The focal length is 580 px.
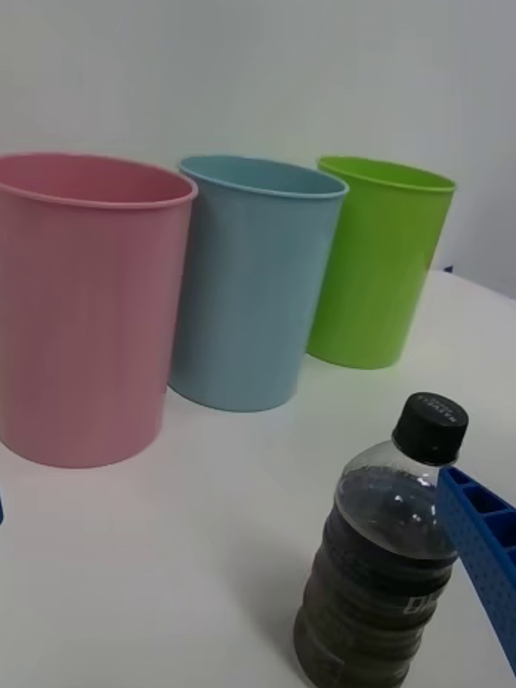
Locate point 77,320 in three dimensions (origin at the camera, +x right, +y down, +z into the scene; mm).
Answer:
(-129, -17, 409)

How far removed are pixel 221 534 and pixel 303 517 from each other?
72mm

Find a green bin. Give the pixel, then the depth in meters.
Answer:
(382, 262), 0.647 meters

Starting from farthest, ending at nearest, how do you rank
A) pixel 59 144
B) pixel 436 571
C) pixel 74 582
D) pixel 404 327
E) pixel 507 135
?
1. pixel 507 135
2. pixel 404 327
3. pixel 59 144
4. pixel 74 582
5. pixel 436 571

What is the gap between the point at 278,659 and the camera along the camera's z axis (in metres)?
0.352

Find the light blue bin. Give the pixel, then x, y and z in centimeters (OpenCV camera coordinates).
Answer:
(253, 284), at (-0.4, -5.3, 52.1)

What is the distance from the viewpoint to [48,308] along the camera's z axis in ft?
1.324

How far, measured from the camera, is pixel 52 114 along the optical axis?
532 millimetres

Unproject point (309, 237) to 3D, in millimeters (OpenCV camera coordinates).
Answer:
(45, -95, 516)

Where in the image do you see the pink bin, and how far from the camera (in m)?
(80, 309), 0.405 m

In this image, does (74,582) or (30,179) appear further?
(30,179)

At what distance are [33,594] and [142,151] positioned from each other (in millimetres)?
438

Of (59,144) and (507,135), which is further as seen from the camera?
(507,135)

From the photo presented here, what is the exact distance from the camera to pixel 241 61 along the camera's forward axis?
0.629 m

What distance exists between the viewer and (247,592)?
391 mm

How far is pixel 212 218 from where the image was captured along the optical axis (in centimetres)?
50.0

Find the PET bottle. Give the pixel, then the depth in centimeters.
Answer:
(382, 574), 29.2 centimeters

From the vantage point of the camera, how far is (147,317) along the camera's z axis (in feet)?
1.441

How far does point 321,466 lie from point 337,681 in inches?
8.45

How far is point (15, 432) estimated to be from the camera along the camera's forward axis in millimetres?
463

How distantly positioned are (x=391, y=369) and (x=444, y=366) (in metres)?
0.082
